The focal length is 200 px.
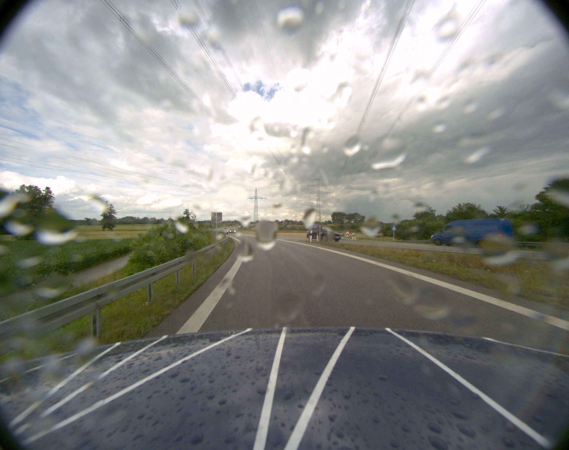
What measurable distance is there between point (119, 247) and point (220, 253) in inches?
1331

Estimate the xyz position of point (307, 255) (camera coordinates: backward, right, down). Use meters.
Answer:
(-10.47, 1.16, 1.49)

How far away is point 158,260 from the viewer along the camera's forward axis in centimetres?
894

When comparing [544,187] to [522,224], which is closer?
[522,224]

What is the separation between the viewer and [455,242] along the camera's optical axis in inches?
764

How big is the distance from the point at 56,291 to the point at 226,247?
11043 millimetres

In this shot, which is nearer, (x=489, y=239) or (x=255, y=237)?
(x=489, y=239)

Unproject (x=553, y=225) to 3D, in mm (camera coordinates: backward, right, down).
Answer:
(-27569, 36969, -281)

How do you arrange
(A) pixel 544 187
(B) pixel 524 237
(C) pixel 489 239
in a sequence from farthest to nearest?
(A) pixel 544 187 > (C) pixel 489 239 > (B) pixel 524 237

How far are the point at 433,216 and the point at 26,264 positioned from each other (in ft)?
319

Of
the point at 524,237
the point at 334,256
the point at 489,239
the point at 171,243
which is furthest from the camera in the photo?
the point at 489,239

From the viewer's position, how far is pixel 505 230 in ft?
53.1

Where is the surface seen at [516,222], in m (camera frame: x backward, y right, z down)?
(-15.72, 18.14, -0.38)

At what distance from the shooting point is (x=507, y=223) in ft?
52.9

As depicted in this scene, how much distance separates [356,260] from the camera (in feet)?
28.0

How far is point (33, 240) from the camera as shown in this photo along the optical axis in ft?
163

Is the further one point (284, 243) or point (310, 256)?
point (284, 243)

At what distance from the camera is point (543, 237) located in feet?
75.8

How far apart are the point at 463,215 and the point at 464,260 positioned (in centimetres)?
8315

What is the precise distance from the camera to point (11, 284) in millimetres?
16668

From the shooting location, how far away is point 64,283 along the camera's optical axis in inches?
534

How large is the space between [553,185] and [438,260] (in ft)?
102

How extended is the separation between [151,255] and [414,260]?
11.3 m
